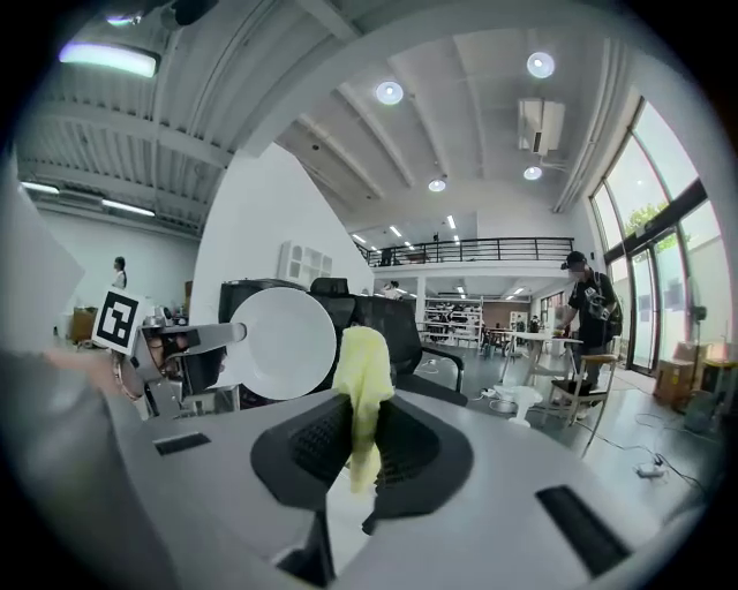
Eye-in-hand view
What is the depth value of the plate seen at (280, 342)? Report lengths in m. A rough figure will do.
0.22 m.

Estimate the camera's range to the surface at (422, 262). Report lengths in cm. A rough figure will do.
616 cm.

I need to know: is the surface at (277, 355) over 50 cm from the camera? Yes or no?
No.

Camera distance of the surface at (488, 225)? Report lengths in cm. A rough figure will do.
483 cm.

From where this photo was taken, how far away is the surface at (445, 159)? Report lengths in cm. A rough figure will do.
430 cm.

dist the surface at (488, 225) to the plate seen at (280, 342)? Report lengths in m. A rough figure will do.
6.67 m.

